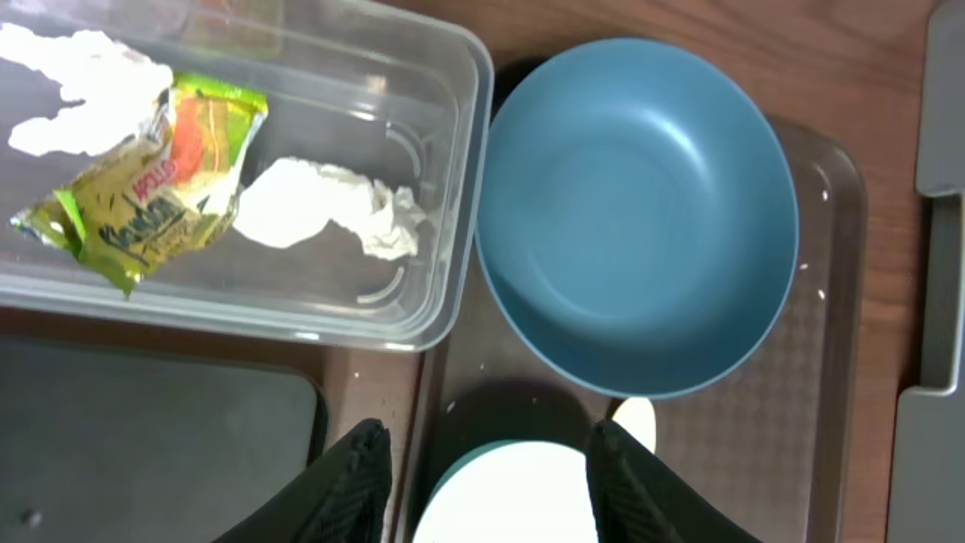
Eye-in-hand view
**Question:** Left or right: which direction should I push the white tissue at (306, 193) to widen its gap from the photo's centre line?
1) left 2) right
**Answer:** 1) left

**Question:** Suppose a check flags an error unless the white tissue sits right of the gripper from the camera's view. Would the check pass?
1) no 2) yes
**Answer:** 1) no

